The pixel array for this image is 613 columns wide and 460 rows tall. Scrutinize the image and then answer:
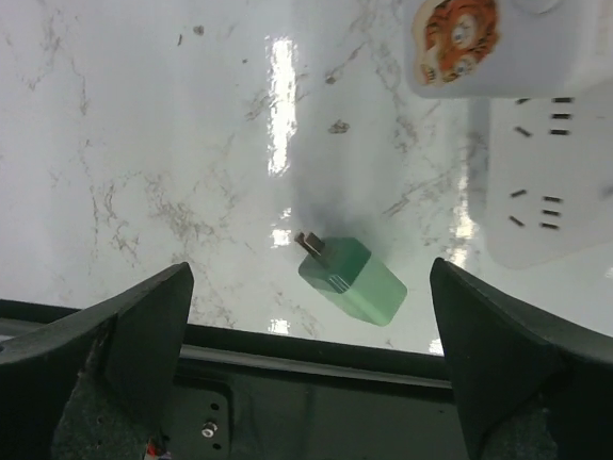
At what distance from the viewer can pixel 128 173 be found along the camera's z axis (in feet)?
0.814

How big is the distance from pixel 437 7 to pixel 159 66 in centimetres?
15.8

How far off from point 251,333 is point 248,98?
15.4 centimetres

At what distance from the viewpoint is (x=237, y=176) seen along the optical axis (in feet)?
0.782

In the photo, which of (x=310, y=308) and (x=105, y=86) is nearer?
(x=105, y=86)

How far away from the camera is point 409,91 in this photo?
206 mm

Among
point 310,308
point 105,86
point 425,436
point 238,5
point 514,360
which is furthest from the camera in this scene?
point 425,436

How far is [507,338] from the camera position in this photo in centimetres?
8.9

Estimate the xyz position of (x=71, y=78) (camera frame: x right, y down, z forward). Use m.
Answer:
(-0.130, -0.084, 0.230)

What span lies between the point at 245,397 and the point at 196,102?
0.672ft

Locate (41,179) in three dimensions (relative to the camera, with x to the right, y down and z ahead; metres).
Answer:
(-0.164, -0.031, 0.259)

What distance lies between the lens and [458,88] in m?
0.120

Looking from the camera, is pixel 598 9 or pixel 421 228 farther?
pixel 421 228

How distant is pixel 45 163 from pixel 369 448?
0.947 feet

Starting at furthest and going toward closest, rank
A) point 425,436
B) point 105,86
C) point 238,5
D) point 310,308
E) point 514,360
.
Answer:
point 425,436 > point 310,308 > point 105,86 > point 238,5 > point 514,360

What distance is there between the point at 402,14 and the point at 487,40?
0.098 m

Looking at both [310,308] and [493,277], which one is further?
[310,308]

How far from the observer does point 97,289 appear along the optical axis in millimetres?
287

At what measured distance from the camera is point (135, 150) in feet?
0.792

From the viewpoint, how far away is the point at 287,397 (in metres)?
0.296

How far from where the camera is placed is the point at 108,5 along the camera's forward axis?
0.695 feet

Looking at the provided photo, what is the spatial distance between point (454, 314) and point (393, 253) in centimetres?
12.0

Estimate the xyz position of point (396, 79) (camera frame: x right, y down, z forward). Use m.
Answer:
(0.044, -0.075, 0.205)
